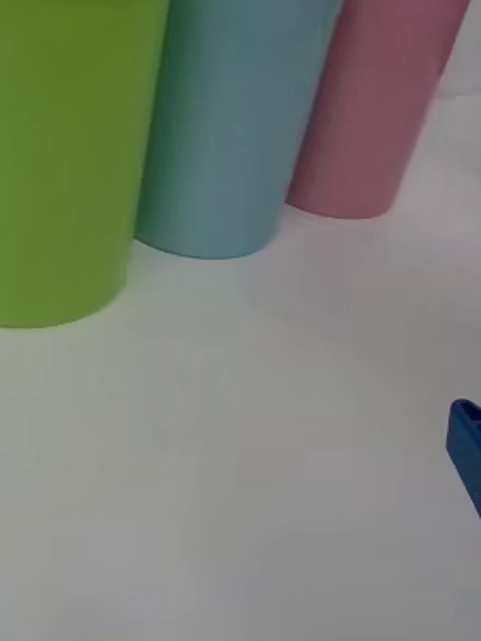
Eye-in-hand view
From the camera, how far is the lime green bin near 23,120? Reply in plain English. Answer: The lime green bin near 23,120 appears at a camera distance of 0.332 metres.
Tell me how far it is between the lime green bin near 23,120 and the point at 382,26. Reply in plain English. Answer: The straight-line distance between the lime green bin near 23,120 and the point at 382,26 is 0.333 metres.
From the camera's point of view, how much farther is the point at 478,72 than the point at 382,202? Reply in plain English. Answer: The point at 478,72 is more remote from the camera than the point at 382,202 by 0.377 metres.
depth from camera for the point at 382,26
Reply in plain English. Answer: The distance from the camera to the point at 382,26 is 0.531 metres.
